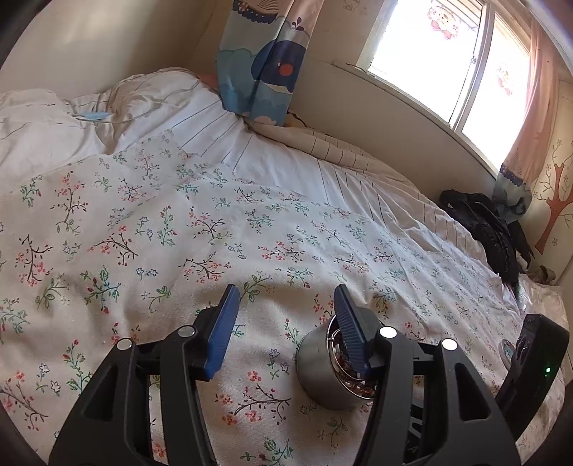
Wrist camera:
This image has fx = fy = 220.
Between the tin seen at (x=321, y=369) and the bed seen at (x=179, y=222), which is at greater depth?
the bed
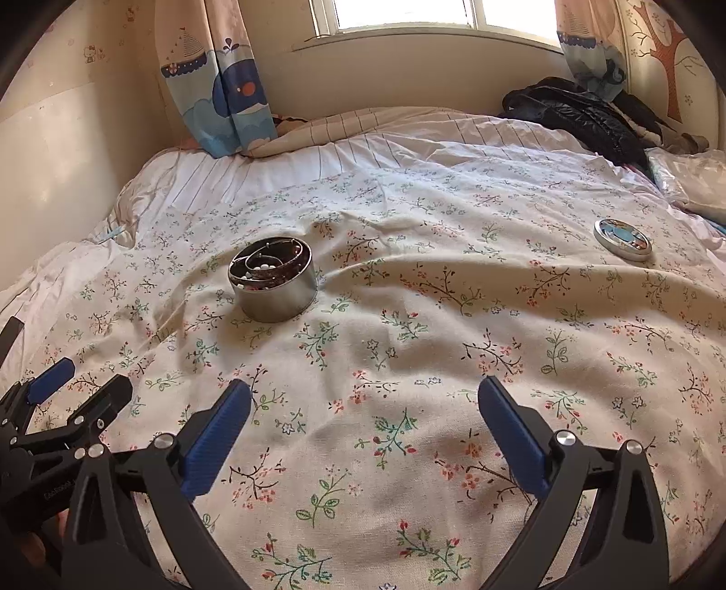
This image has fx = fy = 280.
Between the floral sheet seen at (x=386, y=363) and the spot at (x=529, y=129), which is at greater depth?
the spot at (x=529, y=129)
